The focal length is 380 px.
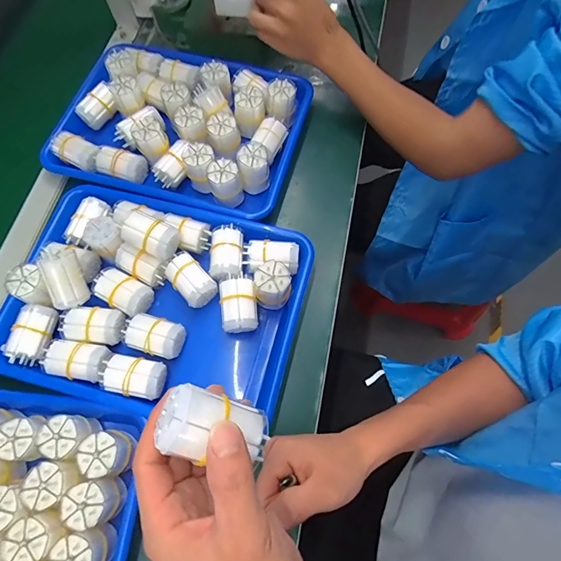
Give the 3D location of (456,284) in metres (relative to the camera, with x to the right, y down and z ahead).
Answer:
(0.380, 0.008, 0.828)

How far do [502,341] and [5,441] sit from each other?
511 mm

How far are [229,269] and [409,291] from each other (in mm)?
543

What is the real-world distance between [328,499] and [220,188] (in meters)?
0.347

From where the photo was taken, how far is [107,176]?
1.651 ft

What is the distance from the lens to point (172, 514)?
20.9cm

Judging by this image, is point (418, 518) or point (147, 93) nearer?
point (418, 518)

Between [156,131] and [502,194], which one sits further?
[502,194]

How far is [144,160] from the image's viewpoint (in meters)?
0.505

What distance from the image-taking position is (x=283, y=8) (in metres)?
0.493

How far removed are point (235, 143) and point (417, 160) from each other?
0.245m

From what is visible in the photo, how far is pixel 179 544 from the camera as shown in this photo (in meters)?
0.200

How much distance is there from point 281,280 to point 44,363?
0.874 ft

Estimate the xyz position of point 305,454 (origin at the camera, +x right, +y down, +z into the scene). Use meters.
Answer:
(0.022, 0.151, 0.329)

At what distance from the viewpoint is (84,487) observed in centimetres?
33.2

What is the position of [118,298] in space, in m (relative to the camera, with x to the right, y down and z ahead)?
(-0.183, 0.020, 0.424)

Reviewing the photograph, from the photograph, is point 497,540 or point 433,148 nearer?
point 497,540

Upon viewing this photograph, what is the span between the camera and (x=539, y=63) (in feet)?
1.237

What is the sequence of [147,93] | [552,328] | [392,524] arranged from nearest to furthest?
[552,328], [392,524], [147,93]

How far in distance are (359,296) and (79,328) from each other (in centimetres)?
88.0

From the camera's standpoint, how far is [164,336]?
40.2 centimetres

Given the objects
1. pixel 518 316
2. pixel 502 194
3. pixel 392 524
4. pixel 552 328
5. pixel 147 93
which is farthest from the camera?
pixel 518 316

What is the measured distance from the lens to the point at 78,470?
343 millimetres
